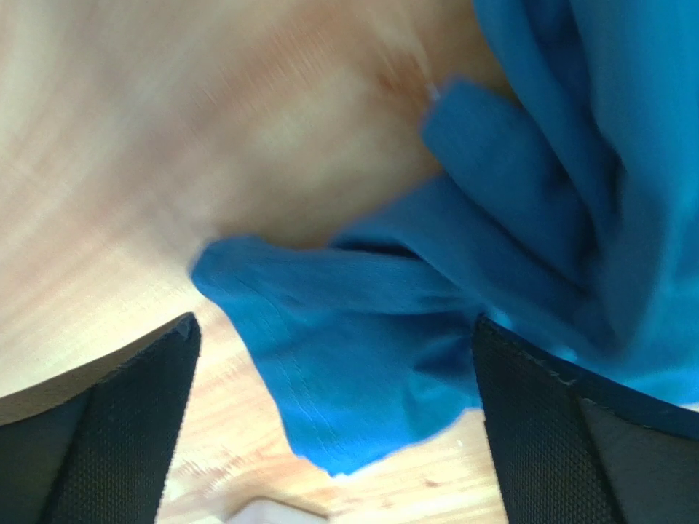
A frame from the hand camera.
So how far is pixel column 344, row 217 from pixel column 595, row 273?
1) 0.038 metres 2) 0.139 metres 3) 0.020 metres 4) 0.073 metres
4
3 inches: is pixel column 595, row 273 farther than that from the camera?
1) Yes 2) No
1
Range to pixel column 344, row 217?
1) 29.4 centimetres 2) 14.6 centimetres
2
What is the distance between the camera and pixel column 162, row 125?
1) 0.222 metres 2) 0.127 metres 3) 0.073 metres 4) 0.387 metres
2
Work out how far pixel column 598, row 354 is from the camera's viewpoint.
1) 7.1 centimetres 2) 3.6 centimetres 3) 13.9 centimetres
3
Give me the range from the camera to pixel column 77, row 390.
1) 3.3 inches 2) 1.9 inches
1
